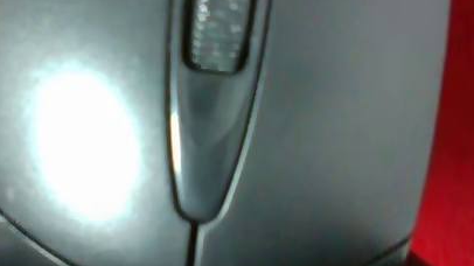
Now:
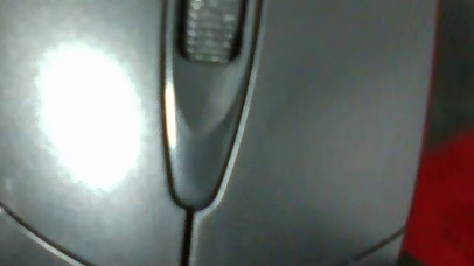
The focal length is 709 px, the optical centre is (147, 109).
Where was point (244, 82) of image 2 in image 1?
moved
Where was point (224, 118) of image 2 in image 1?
moved
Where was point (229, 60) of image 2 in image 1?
moved
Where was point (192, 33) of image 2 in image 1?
moved
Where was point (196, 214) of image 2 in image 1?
moved
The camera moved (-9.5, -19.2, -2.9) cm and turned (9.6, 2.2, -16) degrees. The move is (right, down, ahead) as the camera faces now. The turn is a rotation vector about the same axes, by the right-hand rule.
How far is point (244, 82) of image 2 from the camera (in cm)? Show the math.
Same point in image 1: it moved, so can't triangulate
Depth by eye ≈ 8.7 cm
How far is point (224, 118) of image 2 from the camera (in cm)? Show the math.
Same point in image 1: it moved, so can't triangulate
Depth by eye ≈ 8.7 cm
